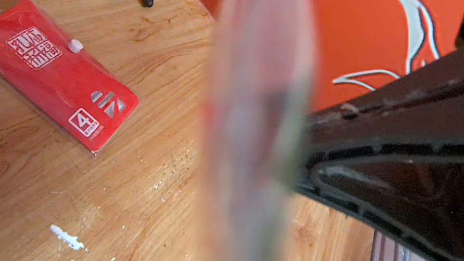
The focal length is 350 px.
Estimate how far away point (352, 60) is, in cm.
58.3
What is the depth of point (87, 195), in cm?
29.1
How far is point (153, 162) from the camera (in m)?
0.353
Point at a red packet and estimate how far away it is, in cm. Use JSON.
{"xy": [4, 29], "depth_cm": 31.6}
